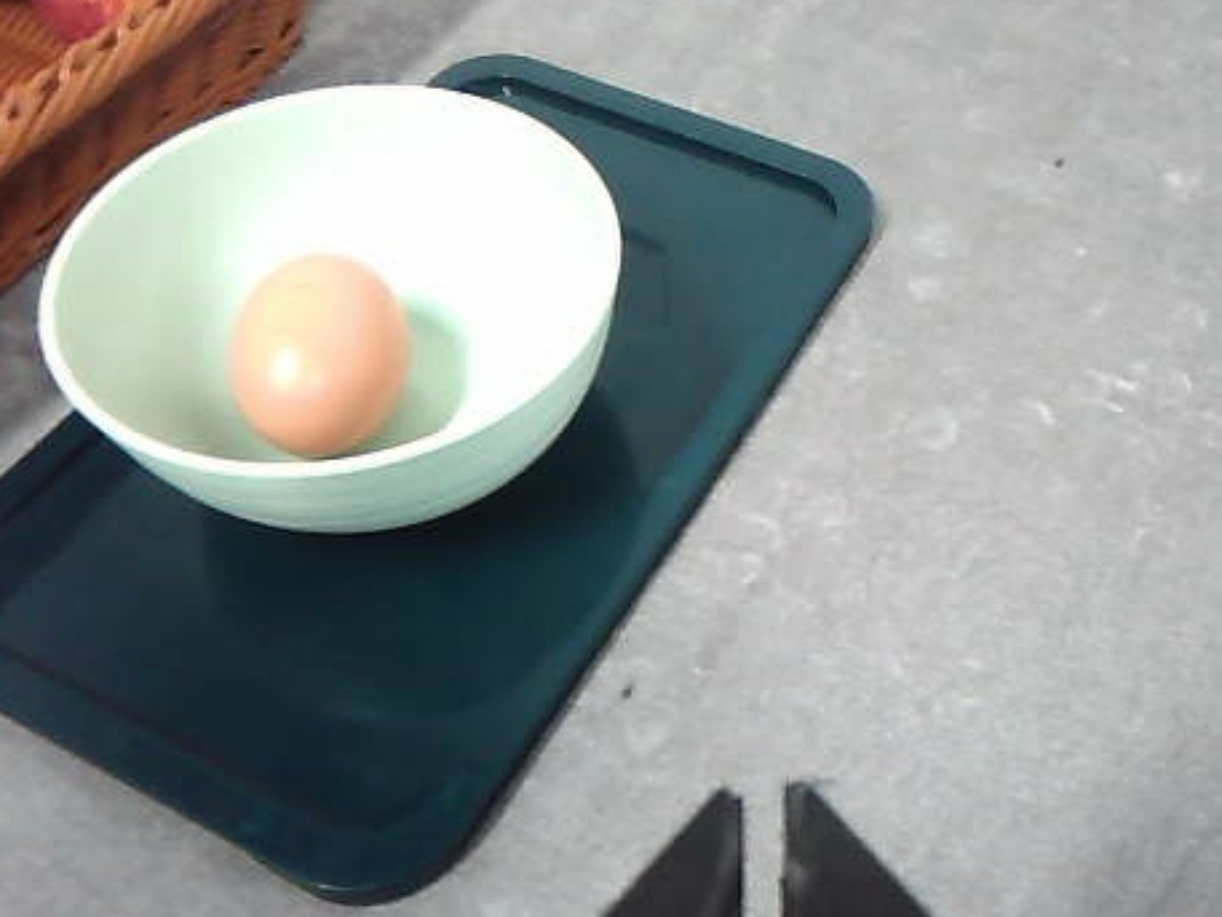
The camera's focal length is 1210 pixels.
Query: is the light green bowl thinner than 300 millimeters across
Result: Yes.
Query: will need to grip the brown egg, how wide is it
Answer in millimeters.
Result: Around 44 millimeters.
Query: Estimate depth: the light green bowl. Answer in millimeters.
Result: Around 338 millimeters.
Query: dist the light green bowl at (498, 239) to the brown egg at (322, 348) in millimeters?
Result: Around 63 millimeters.
